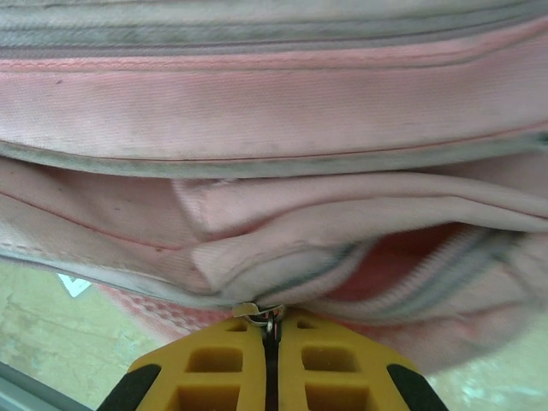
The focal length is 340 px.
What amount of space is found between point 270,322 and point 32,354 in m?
0.230

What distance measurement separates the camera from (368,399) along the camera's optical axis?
56 mm

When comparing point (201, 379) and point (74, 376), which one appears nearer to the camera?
point (201, 379)

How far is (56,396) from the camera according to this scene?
227mm

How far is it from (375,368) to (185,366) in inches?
1.39

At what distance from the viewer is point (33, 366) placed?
229mm

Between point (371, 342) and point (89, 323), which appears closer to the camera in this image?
point (371, 342)

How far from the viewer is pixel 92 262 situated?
8.3 cm

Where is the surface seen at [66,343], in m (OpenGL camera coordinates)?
(-0.132, -0.090, -0.214)

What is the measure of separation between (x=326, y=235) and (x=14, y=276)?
0.235 m

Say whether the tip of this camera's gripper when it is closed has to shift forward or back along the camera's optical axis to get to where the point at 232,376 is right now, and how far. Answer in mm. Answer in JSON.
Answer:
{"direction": "back", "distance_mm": 34}

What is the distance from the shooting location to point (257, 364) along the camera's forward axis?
6.3cm

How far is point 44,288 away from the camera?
0.213 metres

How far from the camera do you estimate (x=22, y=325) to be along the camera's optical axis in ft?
0.741

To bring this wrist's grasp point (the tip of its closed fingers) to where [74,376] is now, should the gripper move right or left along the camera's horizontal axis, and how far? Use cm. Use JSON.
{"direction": "left", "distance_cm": 12.9}

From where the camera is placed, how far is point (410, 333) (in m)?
0.095

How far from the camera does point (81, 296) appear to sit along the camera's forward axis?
20.4 centimetres

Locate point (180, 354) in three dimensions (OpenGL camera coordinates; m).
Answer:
(-0.018, -0.030, -0.066)

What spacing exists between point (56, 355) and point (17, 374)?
0.049 m

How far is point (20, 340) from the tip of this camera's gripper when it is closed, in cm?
22.8

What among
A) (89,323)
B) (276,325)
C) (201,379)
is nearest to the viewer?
(201,379)

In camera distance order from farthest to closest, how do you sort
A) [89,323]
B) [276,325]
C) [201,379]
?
[89,323], [276,325], [201,379]

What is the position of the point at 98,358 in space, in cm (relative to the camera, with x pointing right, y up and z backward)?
(-10.7, -9.6, -20.7)

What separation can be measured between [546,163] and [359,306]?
0.197 feet

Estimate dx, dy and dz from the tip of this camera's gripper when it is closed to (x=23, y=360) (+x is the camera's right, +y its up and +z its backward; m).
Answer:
(-0.172, -0.074, -0.137)

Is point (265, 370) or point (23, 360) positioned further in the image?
point (23, 360)
